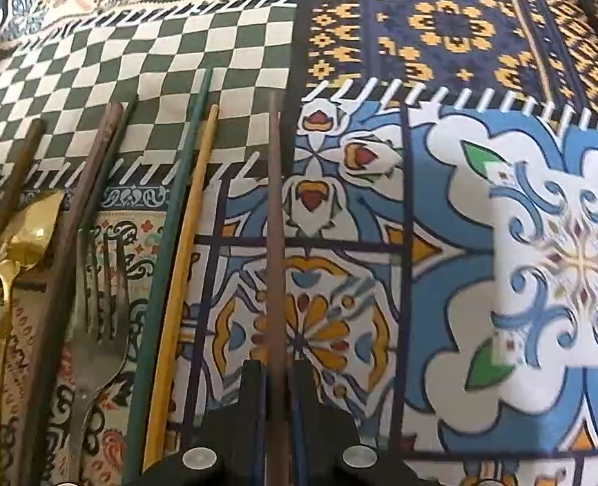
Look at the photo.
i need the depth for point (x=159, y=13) ~8.2 inches.
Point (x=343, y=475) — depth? ~2.9 inches.
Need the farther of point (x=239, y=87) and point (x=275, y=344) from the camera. Point (x=239, y=87).
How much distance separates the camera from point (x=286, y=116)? ~6.5 inches.
